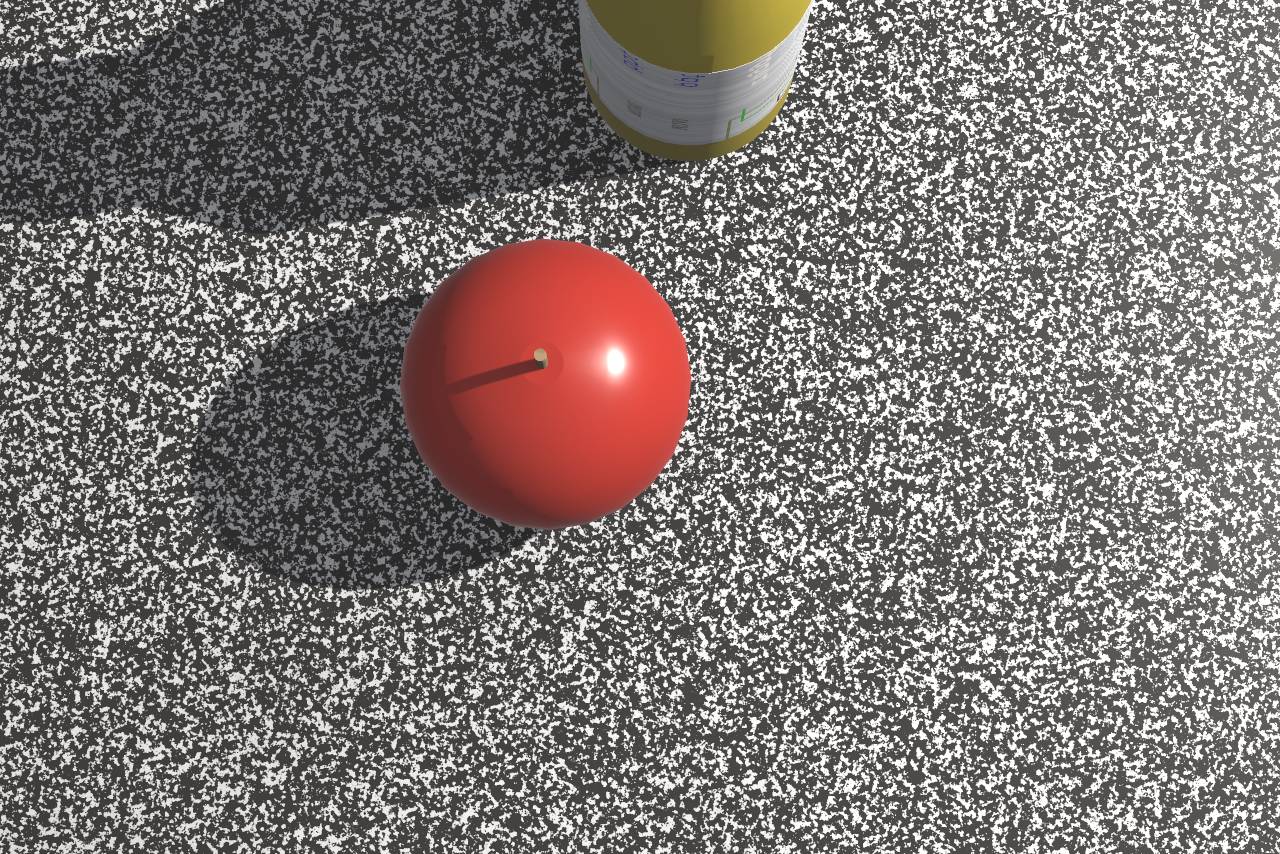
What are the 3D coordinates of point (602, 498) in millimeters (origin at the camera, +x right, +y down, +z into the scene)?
(-8, 15, 488)

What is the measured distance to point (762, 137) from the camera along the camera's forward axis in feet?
1.77

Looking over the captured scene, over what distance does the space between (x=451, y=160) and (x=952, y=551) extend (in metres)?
0.14

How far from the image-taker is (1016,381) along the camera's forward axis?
0.53 metres

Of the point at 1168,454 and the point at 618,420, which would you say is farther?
the point at 1168,454

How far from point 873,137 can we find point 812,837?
0.16 meters

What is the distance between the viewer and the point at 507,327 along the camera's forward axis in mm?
477

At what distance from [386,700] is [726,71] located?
15.9 centimetres

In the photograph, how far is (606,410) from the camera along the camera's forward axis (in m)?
0.48

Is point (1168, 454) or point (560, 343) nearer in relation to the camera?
point (560, 343)

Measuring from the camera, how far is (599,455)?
1.572 feet

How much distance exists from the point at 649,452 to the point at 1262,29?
0.591ft

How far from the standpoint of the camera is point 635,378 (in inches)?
18.88

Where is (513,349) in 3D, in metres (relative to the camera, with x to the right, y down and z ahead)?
(-0.025, -0.016, 0.475)

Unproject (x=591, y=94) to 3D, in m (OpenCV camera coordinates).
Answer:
(-0.011, -0.075, 0.535)

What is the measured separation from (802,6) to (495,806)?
0.612ft

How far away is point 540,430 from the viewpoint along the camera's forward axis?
47.5 cm

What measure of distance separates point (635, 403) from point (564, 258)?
0.03 m

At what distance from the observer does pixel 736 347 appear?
0.53 m

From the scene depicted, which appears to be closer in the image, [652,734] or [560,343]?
[560,343]

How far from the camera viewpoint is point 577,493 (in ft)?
1.59
